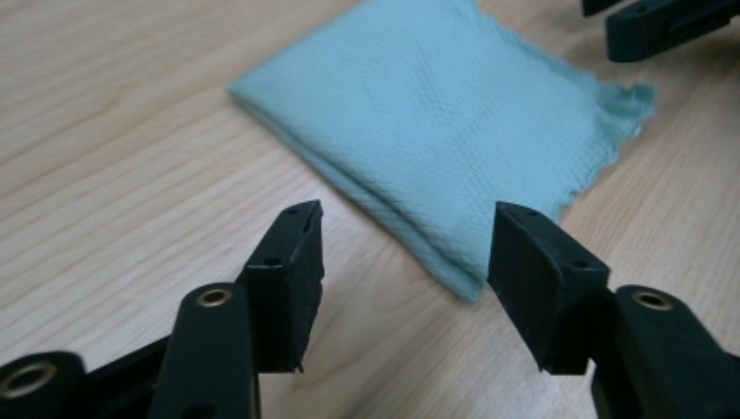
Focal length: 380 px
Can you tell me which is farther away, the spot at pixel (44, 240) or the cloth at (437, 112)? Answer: The cloth at (437, 112).
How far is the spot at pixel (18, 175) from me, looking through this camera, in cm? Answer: 12.9 centimetres.
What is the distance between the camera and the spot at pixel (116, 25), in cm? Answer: 17.1 centimetres.
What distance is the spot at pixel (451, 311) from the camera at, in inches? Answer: 4.7 inches.
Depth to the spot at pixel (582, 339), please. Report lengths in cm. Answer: 6.9 centimetres.
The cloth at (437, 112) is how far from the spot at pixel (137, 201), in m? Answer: 0.119 metres.
